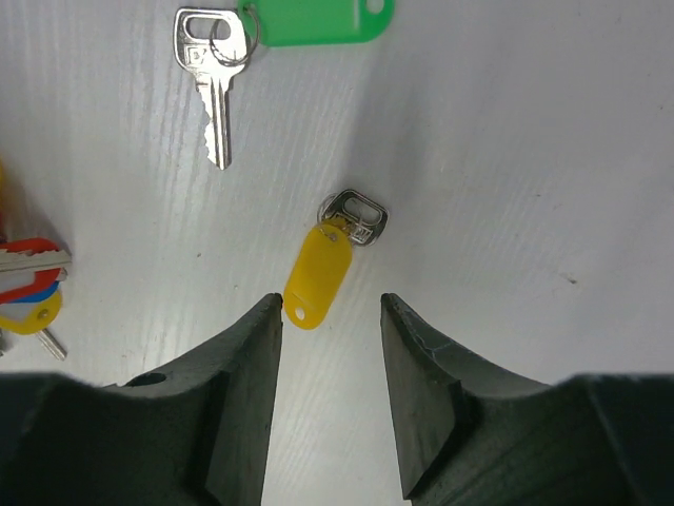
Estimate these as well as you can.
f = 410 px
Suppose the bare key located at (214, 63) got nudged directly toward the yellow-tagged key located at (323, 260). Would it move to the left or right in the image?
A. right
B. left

A

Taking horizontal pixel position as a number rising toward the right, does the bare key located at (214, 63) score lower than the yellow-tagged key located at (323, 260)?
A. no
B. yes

B

